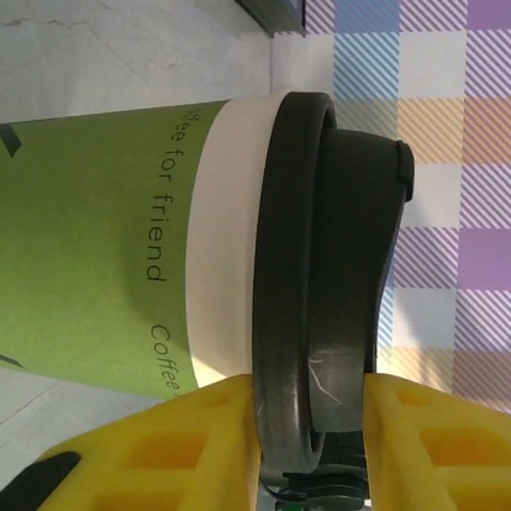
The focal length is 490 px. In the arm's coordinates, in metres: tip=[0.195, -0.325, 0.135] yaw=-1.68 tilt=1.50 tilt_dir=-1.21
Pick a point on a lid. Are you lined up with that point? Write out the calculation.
Lid: pixel (315, 289)
Where the gripper would land if lowered vertically: (312, 399)
Offset right in the image ≈ -0.002 m
Offset up in the image ≈ 0.022 m
Image right, in the arm's axes = (cos(yaw), sin(yaw)) = (cos(-1.68), sin(-1.68)) = (-0.109, -0.994)
Image up, in the arm's axes = (-sin(yaw), cos(yaw)) = (0.994, -0.109)
Move = offset right × image right + offset up × image up = -0.002 × (-0.109, -0.994) + 0.022 × (0.994, -0.109) = (0.022, 0.000) m
New position = tip + move = (0.195, -0.325) + (0.022, 0.000) = (0.217, -0.325) m
Length of the move = √(0.022² + 0.000²) = 0.022 m
Lined up (within 0.02 m)? 0.022 ≥ 0.02, so no
